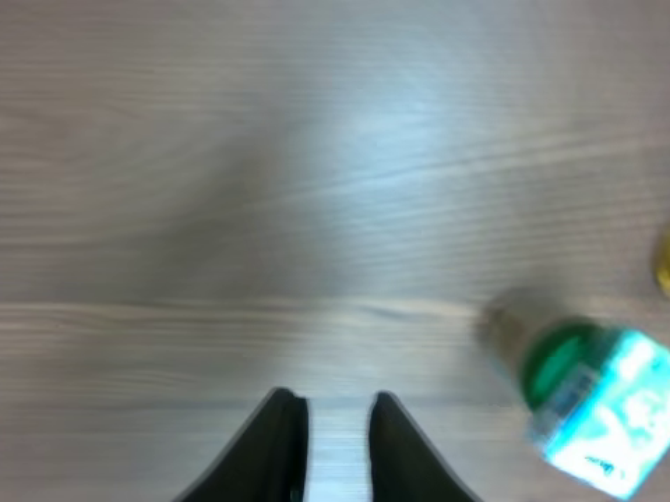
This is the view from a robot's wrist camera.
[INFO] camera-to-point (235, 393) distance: 33.1 cm
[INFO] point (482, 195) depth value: 32.0 cm
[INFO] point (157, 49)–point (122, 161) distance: 7.7 cm
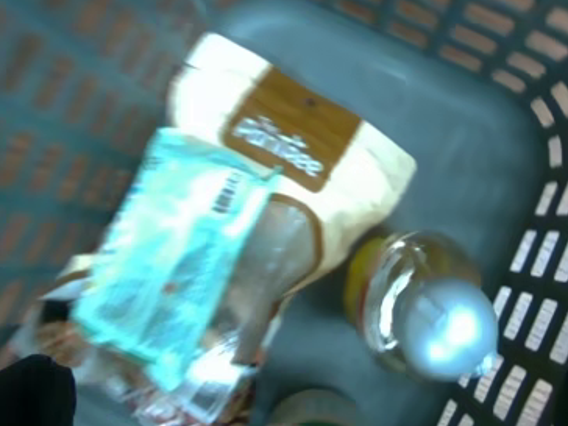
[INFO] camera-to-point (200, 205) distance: 27.9 cm
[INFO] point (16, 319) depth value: 27.2 cm
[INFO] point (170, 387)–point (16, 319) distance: 8.9 cm
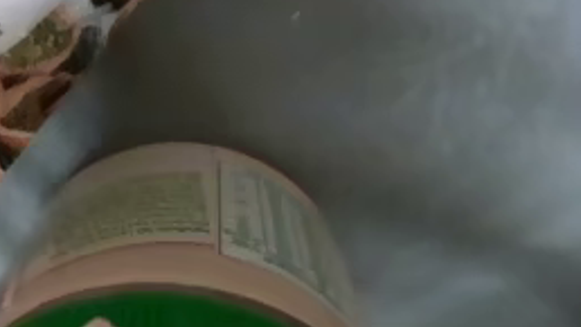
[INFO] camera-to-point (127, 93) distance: 13.9 cm
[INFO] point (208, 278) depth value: 9.1 cm
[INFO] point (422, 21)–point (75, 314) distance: 8.6 cm
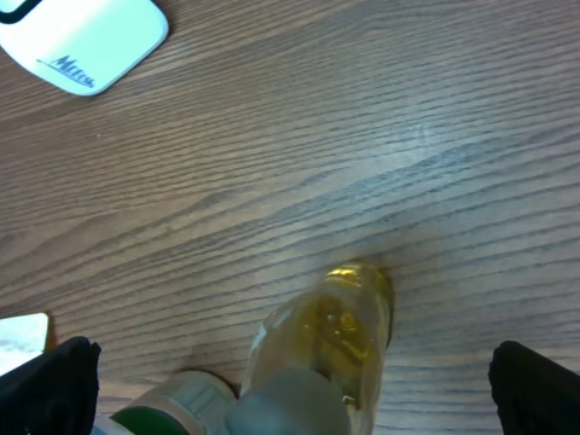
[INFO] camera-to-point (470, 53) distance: 22.6 cm
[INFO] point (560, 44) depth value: 21.3 cm
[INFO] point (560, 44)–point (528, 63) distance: 1.9 cm
